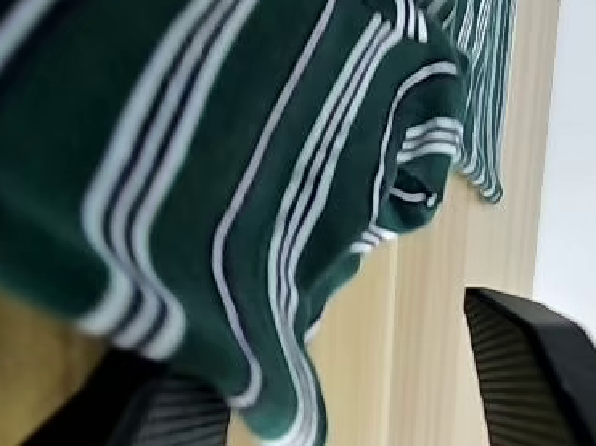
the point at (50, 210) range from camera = 7.5 cm
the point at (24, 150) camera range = 7.3 cm
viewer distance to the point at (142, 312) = 7.9 cm
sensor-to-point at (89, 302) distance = 7.5 cm
